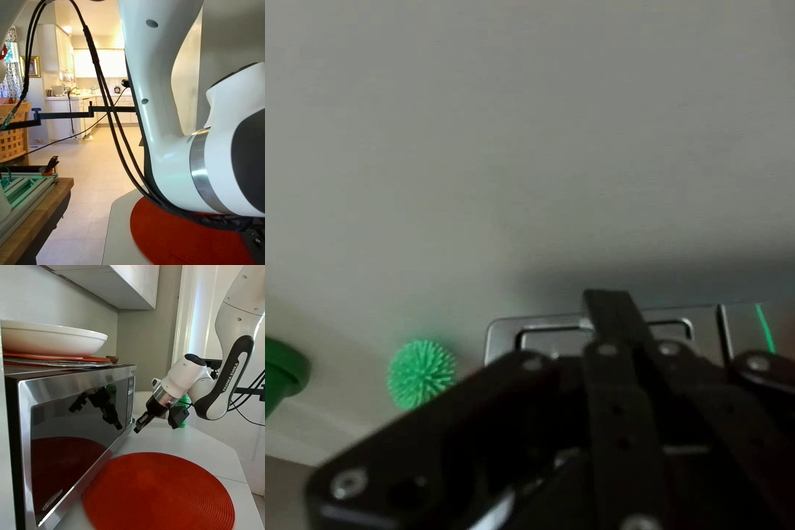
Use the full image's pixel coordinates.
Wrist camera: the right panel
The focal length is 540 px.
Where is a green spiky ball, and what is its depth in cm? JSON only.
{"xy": [421, 373], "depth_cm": 27.9}
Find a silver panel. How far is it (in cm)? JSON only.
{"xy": [512, 332], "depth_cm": 21.6}
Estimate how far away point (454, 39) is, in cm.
14.8
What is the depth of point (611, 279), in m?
0.23
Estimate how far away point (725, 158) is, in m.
0.17
